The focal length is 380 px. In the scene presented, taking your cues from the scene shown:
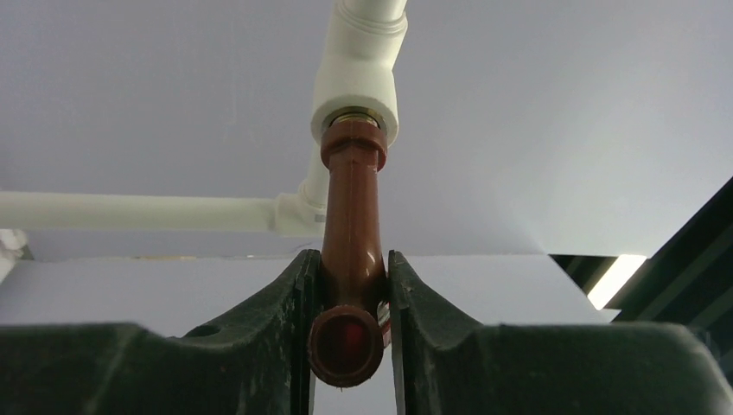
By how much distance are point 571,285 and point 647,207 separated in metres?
0.231

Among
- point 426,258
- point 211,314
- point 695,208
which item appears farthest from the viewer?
point 695,208

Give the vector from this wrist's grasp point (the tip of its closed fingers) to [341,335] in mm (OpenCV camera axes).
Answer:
(-2, 16, -47)

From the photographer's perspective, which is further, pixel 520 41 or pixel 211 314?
pixel 211 314

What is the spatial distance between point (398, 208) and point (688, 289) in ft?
5.503

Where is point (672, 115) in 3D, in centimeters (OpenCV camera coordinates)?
(50.6, -15.7, 61.6)

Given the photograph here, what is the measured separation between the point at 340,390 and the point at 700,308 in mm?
1778

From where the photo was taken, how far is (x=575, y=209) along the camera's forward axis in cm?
72.2

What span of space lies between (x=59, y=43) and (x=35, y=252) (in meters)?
0.338

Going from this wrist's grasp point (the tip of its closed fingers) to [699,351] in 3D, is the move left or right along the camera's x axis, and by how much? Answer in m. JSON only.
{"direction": "right", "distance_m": 0.036}

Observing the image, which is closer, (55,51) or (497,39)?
(55,51)

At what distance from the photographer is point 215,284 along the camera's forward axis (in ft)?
1.972

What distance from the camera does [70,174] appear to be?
0.499 m

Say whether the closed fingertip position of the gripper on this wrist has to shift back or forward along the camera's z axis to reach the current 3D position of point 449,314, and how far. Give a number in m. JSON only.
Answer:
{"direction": "back", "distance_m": 0.067}

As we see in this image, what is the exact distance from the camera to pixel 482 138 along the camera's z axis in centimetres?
58.6

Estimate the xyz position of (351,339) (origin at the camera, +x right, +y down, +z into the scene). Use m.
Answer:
(-0.005, 0.035, 0.102)

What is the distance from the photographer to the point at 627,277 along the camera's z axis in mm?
1914

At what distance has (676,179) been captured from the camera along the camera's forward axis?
71.9 cm

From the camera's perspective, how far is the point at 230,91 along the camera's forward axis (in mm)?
472

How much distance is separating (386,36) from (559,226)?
0.707 meters

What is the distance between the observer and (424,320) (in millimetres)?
78

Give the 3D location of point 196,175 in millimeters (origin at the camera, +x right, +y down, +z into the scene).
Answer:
(-247, -49, 536)

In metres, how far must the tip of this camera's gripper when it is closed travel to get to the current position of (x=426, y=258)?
0.585

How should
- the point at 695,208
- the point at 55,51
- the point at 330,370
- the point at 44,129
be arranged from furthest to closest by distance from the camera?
the point at 695,208 → the point at 44,129 → the point at 55,51 → the point at 330,370

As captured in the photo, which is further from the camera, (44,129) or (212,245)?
(212,245)

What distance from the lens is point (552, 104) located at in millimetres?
569

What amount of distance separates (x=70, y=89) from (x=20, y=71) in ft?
0.151
